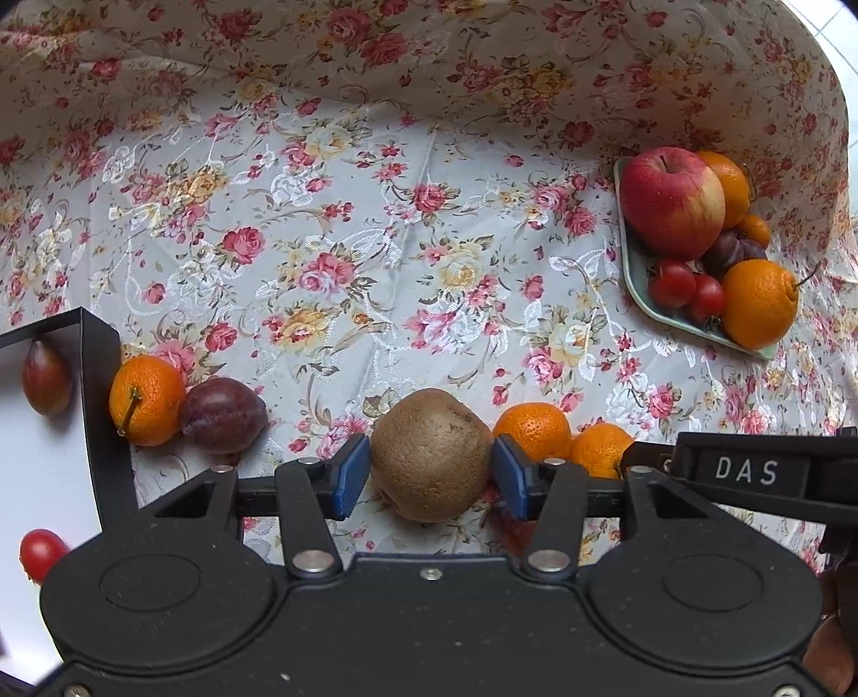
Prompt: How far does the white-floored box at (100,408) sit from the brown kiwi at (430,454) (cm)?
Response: 15.0 cm.

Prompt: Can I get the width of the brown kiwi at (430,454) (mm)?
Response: 48 mm.

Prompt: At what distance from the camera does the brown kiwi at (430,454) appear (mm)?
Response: 139 mm.

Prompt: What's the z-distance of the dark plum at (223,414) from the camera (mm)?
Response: 149 mm.

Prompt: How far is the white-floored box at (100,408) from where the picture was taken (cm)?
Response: 13.3 cm.

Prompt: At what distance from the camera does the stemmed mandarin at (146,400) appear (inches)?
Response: 5.5 in.

